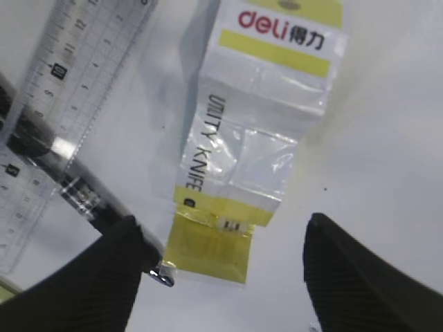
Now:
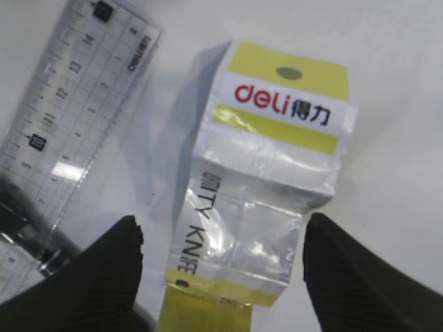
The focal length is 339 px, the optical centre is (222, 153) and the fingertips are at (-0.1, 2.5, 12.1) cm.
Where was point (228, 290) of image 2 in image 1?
[230, 210]
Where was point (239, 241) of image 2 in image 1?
[240, 162]
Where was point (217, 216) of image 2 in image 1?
[221, 140]
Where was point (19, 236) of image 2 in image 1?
[42, 161]
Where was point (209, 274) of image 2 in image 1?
[213, 191]
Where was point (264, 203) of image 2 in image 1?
[263, 129]
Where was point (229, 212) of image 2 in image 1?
[231, 137]
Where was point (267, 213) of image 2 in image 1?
[266, 138]
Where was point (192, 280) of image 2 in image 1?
[198, 198]
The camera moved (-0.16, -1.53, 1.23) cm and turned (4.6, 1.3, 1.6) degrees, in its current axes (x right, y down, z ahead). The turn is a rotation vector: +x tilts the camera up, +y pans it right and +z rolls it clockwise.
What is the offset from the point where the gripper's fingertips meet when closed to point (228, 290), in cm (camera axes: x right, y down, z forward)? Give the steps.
In image 1: (230, 210)
Lens distortion: small
Corrected for the turn = (230, 210) rotated by (-4.6, -1.3, -1.6) degrees = (224, 238)
Parallax in y = 238 − 290 = -52 px
Pixels from centre = 238 − 153 = 85 px
Depth = (focal length × move down − pixels from centre × move ahead) ÷ parallax = (339 × (-1.53) − 85 × 1.23) ÷ (-52) = (-518.67 − 104.55) ÷ (-52) = -623.22 ÷ (-52) = 12.0 cm
Right of the camera = (x − centre x) × depth ÷ focal length = (228 − 222) × 12.0 ÷ 339 = 0.2 cm
Down from the camera = (y − centre y) × depth ÷ focal length = (290 − 153) × 12.0 ÷ 339 = 4.8 cm
Offset = (right, down, depth) − fingertips = (0.2, 4.8, 12.0) − (-0.1, 2.5, 12.1) = (0.3, 2.3, -0.1) cm
Would the fingertips close on that exact spot? no
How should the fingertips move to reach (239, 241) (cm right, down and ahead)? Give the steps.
In image 1: (240, 162)
Lens distortion: small
Corrected for the turn = (240, 162) rotated by (-4.6, -1.3, -1.6) degrees = (233, 189)
Parallax in y = 189 − 241 = -52 px
Pixels from centre = 189 − 153 = 36 px
Depth = (focal length × move down − pixels from centre × move ahead) ÷ parallax = (339 × (-1.53) − 36 × 1.23) ÷ (-52) = (-518.67 − 44.28) ÷ (-52) = -562.95 ÷ (-52) = 10.8 cm
Right of the camera = (x − centre x) × depth ÷ focal length = (239 − 222) × 10.8 ÷ 339 = 0.5 cm
Down from the camera = (y − centre y) × depth ÷ focal length = (241 − 153) × 10.8 ÷ 339 = 2.8 cm
Offset = (right, down, depth) − fingertips = (0.5, 2.8, 10.8) − (-0.1, 2.5, 12.1) = (0.6, 0.3, -1.3) cm
Would the fingertips close on that exact spot? yes
